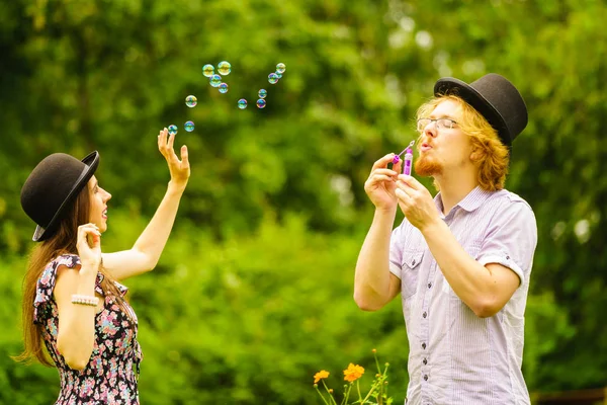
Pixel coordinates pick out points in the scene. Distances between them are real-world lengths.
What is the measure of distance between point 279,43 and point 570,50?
5.20 m

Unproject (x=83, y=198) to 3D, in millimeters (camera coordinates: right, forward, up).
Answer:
(-841, 6937, 14)

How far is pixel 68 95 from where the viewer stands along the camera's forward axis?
23422mm

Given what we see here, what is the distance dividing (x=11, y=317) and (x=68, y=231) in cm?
616

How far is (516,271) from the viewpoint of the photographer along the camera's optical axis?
595 cm

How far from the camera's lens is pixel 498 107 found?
656 cm

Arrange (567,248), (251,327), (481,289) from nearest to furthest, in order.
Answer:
(481,289)
(251,327)
(567,248)

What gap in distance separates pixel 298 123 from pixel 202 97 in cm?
229

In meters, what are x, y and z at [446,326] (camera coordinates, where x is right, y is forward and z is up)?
(0.49, 6.17, -0.42)

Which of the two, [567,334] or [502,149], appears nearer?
[502,149]

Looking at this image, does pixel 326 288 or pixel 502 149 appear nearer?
pixel 502 149

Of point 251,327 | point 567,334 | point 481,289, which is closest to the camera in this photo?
point 481,289

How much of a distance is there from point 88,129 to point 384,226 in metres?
16.8

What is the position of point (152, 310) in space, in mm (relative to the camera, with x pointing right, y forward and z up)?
(-1162, 13953, -828)

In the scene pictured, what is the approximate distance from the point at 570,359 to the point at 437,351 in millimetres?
14590

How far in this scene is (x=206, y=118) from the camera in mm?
24234

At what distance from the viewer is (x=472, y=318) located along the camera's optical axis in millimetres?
6105

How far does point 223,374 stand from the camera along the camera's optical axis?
12508 mm

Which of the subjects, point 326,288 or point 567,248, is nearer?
point 326,288

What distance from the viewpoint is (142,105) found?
2386 centimetres

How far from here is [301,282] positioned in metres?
13.7

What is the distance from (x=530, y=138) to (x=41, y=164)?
14.9m

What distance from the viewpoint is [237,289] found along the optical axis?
13867mm
